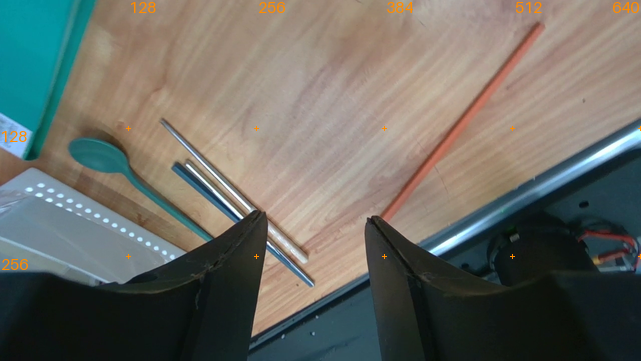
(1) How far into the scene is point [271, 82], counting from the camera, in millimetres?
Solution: 227 mm
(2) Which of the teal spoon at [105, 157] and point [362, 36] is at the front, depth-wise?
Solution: Point [362, 36]
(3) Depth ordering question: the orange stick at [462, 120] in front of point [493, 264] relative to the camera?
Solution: Yes
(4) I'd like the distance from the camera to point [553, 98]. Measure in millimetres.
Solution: 205 mm
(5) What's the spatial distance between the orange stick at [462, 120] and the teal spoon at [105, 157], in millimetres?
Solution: 289 mm
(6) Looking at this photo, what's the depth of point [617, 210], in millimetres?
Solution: 237 mm
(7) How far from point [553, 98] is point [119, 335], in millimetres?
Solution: 251 mm
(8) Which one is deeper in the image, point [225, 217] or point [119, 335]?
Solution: Point [225, 217]
